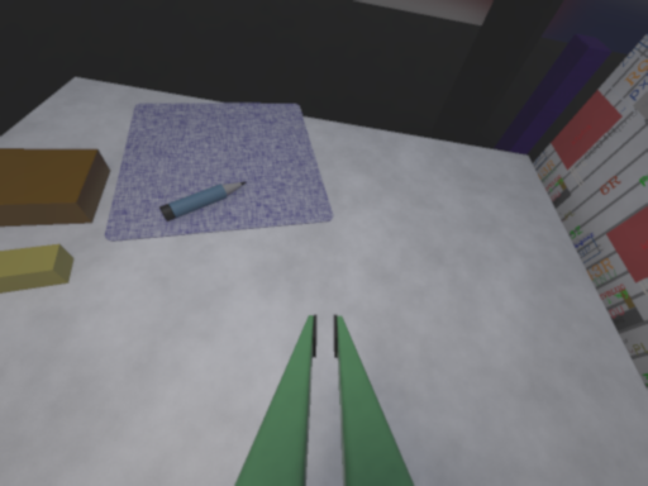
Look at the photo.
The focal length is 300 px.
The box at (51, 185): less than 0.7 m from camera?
yes
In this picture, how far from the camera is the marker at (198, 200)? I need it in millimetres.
Estimated at 336 mm.
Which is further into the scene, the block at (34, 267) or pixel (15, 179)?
That would be pixel (15, 179).
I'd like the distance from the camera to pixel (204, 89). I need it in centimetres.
About 214.7 cm.
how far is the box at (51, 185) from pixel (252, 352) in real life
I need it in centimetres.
Roughly 26.8 cm in a straight line.
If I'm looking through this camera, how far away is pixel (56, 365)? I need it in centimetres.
The depth is 24.1 cm.
